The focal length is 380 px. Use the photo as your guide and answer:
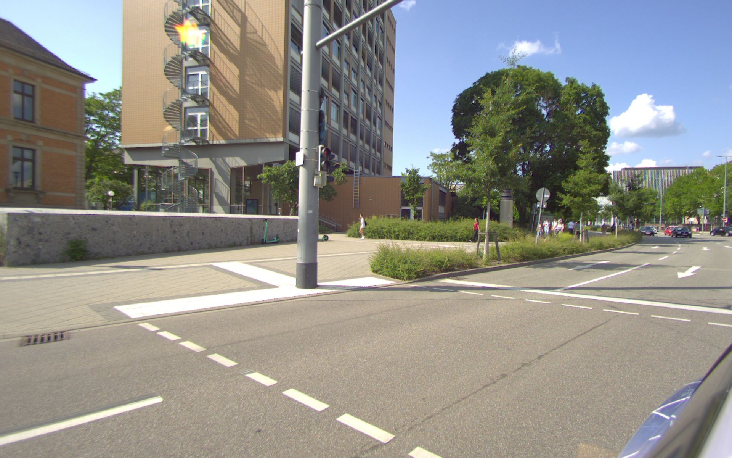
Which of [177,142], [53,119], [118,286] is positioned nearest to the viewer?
[118,286]

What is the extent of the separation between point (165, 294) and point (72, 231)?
5656 mm

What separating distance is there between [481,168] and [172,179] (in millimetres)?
31378

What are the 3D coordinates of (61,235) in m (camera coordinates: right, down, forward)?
(-8.38, 0.28, 10.59)

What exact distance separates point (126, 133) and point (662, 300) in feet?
140

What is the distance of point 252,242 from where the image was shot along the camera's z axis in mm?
17540

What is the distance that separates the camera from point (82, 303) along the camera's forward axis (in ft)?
21.9

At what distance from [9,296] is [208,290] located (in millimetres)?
3357

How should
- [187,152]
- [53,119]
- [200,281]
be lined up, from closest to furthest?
[200,281] < [53,119] < [187,152]

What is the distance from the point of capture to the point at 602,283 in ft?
32.3

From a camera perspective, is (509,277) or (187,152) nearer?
(509,277)

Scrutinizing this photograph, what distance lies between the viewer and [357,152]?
52.0m

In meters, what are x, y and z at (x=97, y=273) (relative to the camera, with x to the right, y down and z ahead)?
(-6.29, 1.13, 9.01)

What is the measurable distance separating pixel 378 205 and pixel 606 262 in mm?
21370

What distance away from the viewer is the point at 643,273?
39.1ft

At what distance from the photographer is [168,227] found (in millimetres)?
13660

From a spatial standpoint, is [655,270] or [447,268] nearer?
[447,268]

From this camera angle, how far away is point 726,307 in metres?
6.81

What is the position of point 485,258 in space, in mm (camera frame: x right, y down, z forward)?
(4392, 1161, 13307)

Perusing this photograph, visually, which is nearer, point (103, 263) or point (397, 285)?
point (397, 285)

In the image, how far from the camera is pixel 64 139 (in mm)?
26707

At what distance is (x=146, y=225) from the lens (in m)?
12.8

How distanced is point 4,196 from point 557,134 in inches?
2086
